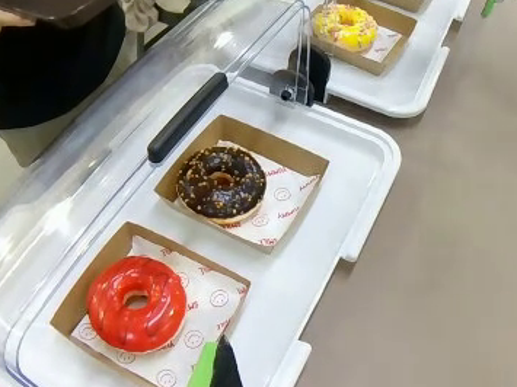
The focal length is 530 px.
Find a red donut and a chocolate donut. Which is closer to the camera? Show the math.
Red donut: at (144, 329), depth ~ 42.1 cm
Chocolate donut: at (222, 181), depth ~ 53.6 cm
Comparison: 42.1 < 53.6
Closer to the camera: red donut
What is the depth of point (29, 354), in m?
0.42
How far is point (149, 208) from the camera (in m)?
0.53
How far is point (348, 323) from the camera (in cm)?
49.3
